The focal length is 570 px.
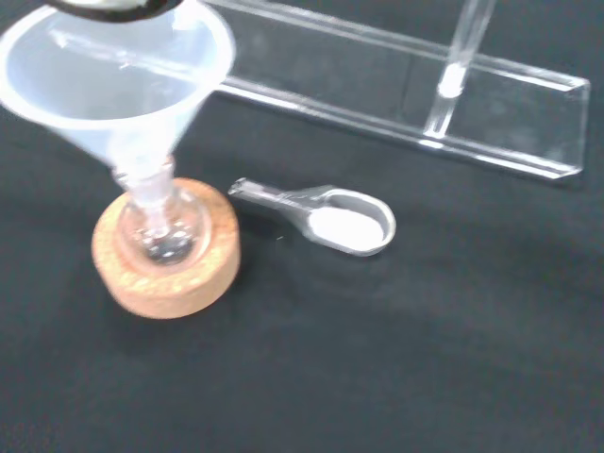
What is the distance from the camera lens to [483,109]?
1.409ft

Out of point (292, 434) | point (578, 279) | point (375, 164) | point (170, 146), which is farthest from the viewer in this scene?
point (375, 164)

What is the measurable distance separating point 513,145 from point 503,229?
74 mm

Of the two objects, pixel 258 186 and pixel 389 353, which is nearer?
pixel 389 353

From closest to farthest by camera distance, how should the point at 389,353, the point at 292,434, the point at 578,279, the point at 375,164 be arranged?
the point at 292,434, the point at 389,353, the point at 578,279, the point at 375,164

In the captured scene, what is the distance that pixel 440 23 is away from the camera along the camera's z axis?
482mm

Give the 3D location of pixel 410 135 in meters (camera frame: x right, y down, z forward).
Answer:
(0.075, -0.066, 0.413)

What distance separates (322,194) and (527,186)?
143 mm

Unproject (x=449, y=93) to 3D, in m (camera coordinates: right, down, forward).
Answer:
(0.109, -0.100, 0.434)

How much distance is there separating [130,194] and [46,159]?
142 mm

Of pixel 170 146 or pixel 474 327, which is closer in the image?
pixel 170 146

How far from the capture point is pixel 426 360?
322mm

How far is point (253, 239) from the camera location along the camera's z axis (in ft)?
1.180

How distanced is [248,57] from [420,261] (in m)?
0.214

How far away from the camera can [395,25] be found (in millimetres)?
479

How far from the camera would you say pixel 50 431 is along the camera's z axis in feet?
0.961

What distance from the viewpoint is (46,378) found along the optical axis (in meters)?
0.307

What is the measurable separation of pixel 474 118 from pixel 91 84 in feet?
0.927

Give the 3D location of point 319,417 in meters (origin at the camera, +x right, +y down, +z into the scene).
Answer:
(0.008, 0.100, 0.302)

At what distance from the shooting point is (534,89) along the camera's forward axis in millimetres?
443

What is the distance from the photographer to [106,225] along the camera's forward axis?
1.061ft

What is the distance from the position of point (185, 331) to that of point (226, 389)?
0.041 m

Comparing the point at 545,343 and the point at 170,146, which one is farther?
the point at 545,343
